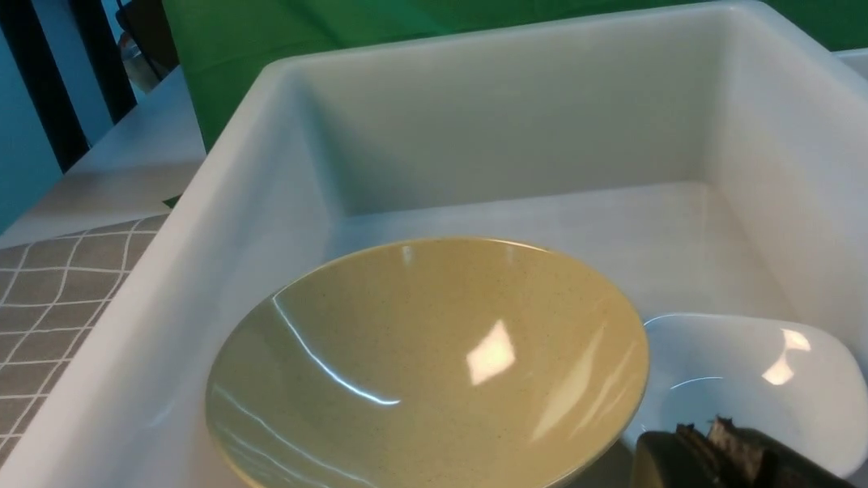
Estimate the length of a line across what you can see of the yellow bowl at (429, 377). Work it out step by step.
True size ≈ 21.1 cm
Edges: (207, 398), (648, 366)
Apparent size = sqrt((648 - 207)^2 + (398 - 366)^2) = 442 px
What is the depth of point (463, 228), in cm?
63.5
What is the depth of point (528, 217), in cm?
63.6
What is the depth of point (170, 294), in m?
0.353
